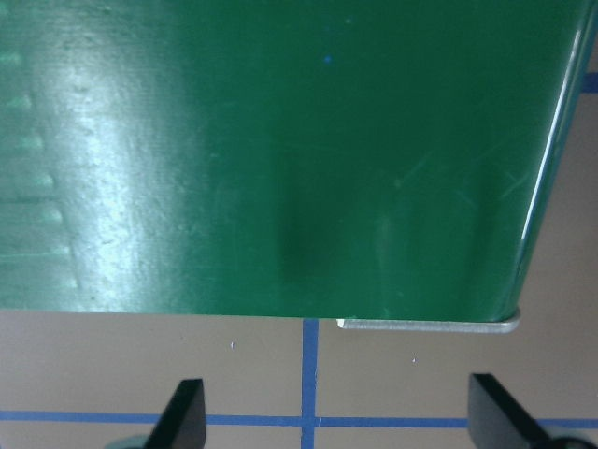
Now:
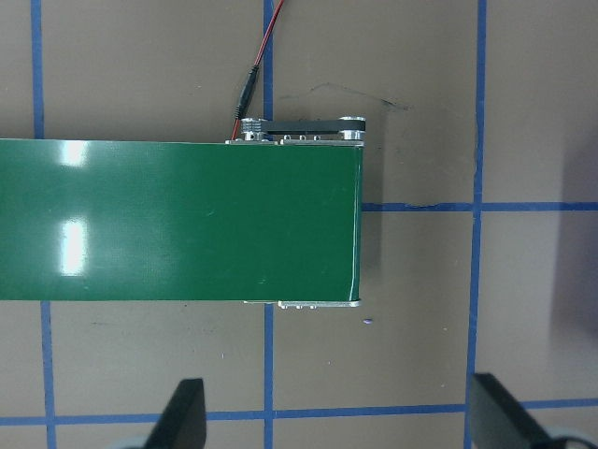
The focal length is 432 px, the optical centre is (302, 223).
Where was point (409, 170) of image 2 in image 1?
out of view
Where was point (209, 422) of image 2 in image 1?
[213, 426]
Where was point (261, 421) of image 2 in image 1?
[296, 429]
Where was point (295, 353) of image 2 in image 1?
[357, 345]
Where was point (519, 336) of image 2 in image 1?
out of view
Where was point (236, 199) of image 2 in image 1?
[237, 79]
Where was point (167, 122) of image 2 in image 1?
out of view
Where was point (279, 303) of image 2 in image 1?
[342, 321]
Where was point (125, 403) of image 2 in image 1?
[85, 399]
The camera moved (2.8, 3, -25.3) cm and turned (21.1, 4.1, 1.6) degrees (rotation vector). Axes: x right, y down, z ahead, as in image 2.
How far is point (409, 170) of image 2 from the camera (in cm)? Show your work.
In image 1: out of view, so can't triangulate
Estimated depth ~ 48.4 cm
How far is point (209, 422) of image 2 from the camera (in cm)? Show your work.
In image 1: (213, 426)
Lens distortion: small
With the camera's turn undone = (213, 426) rotated by (-21.1, -4.1, -1.6) degrees = (157, 687)
Disparity in y = 687 - 422 = 265 px
Pixels from centre = 687 - 223 = 464 px
Depth = (focal length * move down - pixels from centre * move ahead) / disparity = (432 * 3 - 464 * (-25.3)) / 265 = (1296 - (-11739.2)) / 265 = 13035.2 / 265 = 49.2 cm
